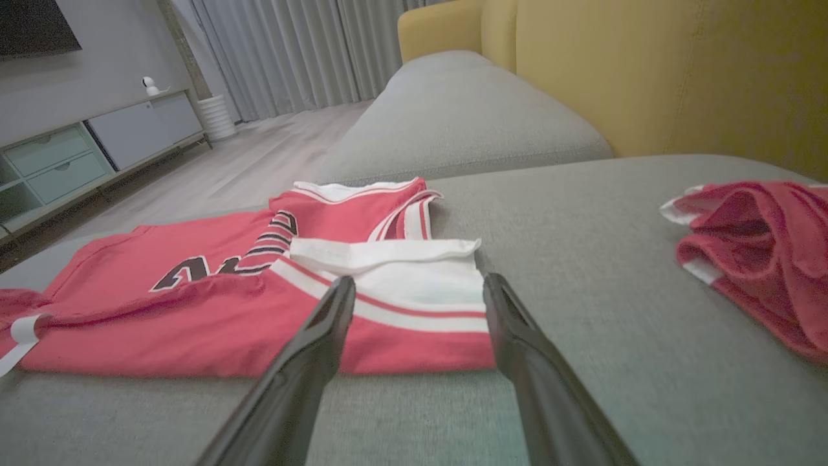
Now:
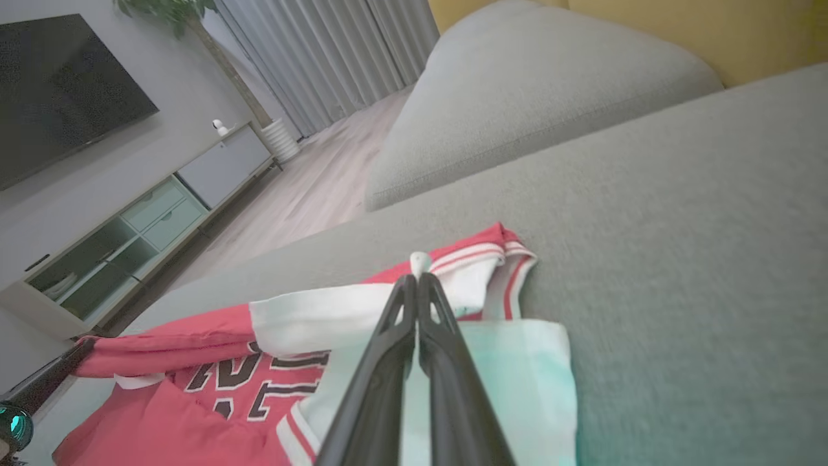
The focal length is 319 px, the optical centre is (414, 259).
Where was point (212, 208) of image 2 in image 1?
[120, 170]
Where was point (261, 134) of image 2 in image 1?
[196, 106]
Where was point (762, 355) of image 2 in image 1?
[599, 300]
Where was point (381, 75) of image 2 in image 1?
[339, 83]
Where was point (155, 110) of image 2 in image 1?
[76, 47]
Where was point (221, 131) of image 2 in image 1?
[151, 90]
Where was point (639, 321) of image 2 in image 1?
[531, 279]
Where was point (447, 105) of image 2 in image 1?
[405, 123]
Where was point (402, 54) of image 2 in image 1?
[363, 72]
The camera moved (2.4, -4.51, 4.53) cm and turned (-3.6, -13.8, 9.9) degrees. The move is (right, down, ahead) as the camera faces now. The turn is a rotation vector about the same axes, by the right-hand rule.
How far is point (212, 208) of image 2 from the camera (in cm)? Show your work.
Same point in image 1: (120, 170)
Lens distortion: too large to triangulate
Depth ≈ 220.3 cm
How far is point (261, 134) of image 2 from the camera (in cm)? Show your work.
Same point in image 1: (196, 106)
Lens distortion: small
Corrected for the turn = (196, 106) rotated by (3.6, 13.8, -9.9) degrees = (269, 132)
Shift in x = 269 − 261 = 8 px, too small to triangulate
Depth ≈ 281.2 cm
